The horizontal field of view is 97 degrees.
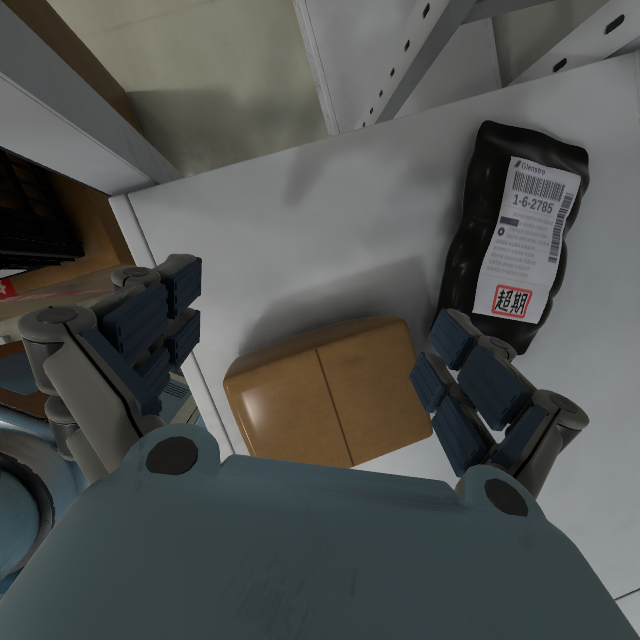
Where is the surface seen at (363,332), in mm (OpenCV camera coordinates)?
(32, 9, 208)

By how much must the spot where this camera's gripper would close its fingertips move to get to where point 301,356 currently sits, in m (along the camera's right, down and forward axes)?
(-0.012, 0.024, 0.054)

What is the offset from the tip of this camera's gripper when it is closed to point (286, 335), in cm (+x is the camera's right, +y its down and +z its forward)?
(-3.0, 1.2, 11.0)

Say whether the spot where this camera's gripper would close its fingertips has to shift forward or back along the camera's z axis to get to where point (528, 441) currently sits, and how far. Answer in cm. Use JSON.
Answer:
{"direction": "back", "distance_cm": 7.7}

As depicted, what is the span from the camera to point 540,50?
714 millimetres

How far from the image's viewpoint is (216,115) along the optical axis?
0.90 metres

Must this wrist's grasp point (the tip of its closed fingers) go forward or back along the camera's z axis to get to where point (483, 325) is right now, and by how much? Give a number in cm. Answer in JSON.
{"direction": "forward", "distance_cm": 10.8}

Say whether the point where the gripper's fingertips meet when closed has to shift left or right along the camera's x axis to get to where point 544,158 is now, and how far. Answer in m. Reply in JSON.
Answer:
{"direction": "right", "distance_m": 0.194}

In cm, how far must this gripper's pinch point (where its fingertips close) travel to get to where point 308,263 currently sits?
11.5

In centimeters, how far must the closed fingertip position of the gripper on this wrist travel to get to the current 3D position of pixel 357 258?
12.7

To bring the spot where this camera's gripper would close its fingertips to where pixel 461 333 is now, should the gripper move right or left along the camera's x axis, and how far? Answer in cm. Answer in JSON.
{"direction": "right", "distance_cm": 6.5}

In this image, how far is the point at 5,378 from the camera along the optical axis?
466 mm

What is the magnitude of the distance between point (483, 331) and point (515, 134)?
17.4 centimetres

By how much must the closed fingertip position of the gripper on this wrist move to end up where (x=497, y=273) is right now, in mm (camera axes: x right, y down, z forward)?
(154, -42, 93)

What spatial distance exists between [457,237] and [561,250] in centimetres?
9.1

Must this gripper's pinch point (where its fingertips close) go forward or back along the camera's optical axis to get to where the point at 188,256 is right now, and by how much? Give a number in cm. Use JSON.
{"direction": "back", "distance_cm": 2.5}

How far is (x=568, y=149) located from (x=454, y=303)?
17.6 centimetres

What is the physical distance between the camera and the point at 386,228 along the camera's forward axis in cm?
25.5

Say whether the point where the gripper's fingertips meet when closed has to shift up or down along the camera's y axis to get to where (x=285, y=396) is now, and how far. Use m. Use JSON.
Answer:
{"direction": "down", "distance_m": 0.054}

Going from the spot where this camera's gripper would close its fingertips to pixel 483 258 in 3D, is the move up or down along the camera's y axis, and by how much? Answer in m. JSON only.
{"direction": "up", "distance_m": 0.055}
